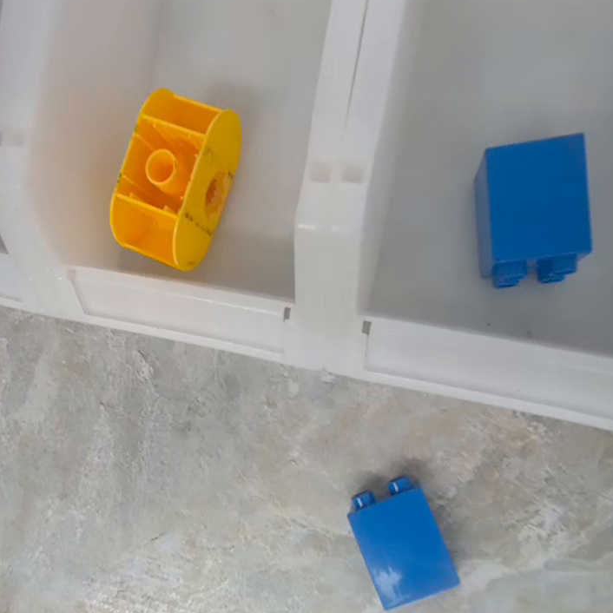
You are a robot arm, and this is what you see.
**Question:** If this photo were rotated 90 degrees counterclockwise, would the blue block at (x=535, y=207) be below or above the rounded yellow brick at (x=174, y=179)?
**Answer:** above

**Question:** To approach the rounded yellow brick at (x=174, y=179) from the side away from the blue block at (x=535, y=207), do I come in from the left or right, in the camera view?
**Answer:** left

